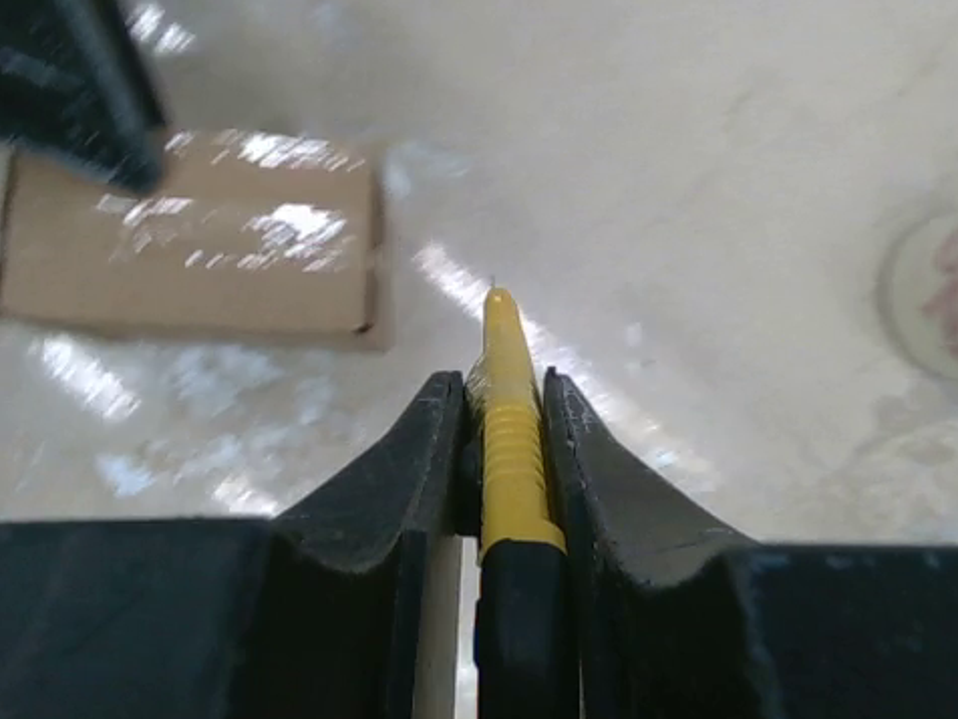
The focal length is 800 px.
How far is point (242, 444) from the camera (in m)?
0.337
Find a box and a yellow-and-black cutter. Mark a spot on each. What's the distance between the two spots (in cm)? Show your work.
Box: pixel (194, 242), depth ~ 24.0 cm
Yellow-and-black cutter: pixel (510, 403), depth ~ 12.6 cm
Offset in the image plane ~ 10.2 cm
Depth offset = 24.0 - 12.6 = 11.4 cm
Straight-line distance = sqrt(offset in the image plane**2 + depth offset**2) = sqrt(10.2**2 + 11.4**2) = 15.3 cm
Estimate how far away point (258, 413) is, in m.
0.338
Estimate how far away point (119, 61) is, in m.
0.234
